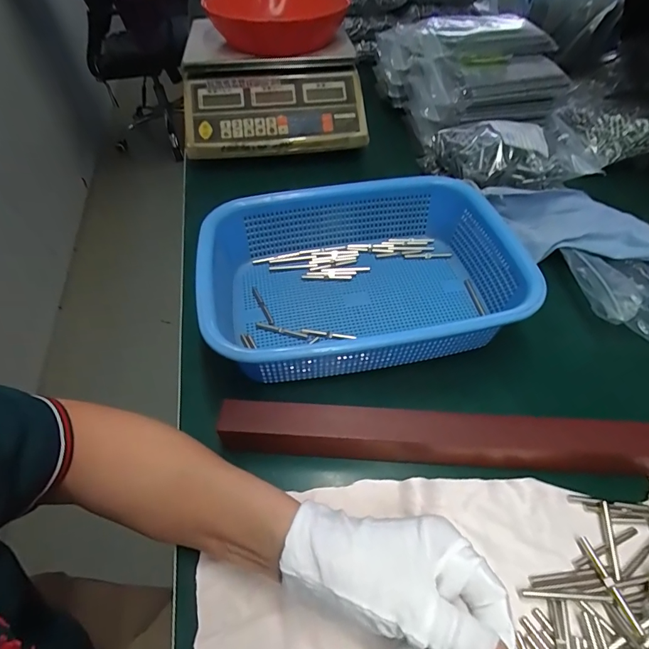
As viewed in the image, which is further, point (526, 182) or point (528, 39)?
point (528, 39)

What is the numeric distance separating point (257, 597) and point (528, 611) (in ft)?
0.560

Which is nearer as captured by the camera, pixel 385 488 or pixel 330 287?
pixel 385 488

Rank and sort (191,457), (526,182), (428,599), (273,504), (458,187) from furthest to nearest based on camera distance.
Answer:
1. (526,182)
2. (458,187)
3. (191,457)
4. (273,504)
5. (428,599)

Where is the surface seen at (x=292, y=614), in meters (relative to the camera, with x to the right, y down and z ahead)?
(-0.020, 0.182, 0.245)

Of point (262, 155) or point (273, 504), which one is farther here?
point (262, 155)

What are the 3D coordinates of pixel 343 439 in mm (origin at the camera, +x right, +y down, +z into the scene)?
(13, 83, 283)

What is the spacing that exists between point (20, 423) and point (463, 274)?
0.402m

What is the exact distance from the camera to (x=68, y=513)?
42.9 centimetres

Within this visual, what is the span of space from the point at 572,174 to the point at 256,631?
545mm

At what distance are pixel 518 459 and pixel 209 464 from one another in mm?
224

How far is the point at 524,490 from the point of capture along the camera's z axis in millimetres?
290

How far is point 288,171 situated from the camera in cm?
59.3

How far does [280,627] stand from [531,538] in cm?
17.8

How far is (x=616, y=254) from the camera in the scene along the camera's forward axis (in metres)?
0.415

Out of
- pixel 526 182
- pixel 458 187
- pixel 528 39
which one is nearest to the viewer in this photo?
pixel 458 187

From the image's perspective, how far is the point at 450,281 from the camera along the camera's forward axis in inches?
16.67

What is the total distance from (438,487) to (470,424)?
0.175 ft

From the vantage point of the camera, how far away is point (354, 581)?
188mm

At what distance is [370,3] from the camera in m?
0.742

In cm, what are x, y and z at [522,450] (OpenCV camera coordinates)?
(14.7, 9.4, 29.1)

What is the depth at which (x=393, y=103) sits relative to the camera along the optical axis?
2.111 feet

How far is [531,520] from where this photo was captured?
0.279 meters
